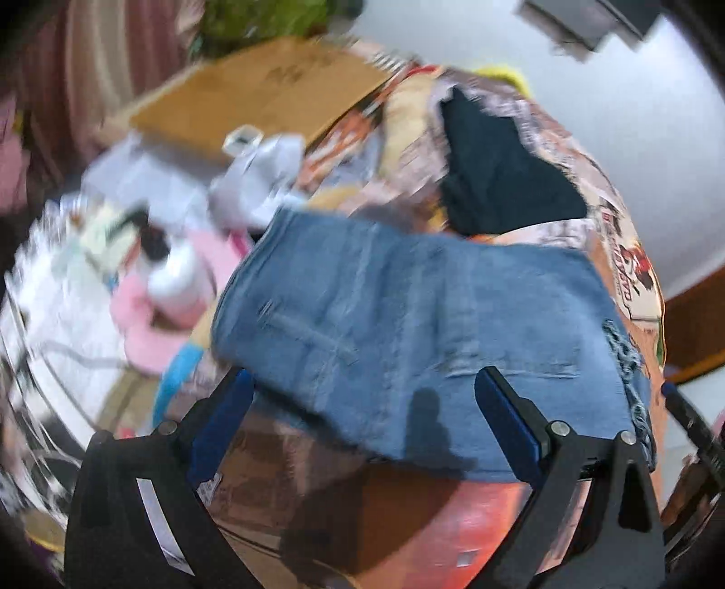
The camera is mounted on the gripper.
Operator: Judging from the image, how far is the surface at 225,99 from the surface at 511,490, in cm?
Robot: 57.4 centimetres.
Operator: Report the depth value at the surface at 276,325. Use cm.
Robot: 14.1 centimetres.
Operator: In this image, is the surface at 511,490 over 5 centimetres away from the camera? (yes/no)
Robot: Yes.
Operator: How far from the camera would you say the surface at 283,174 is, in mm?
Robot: 318 millimetres.
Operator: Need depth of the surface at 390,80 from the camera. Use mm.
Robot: 551 millimetres.
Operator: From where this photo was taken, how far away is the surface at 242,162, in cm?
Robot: 26.0 centimetres.
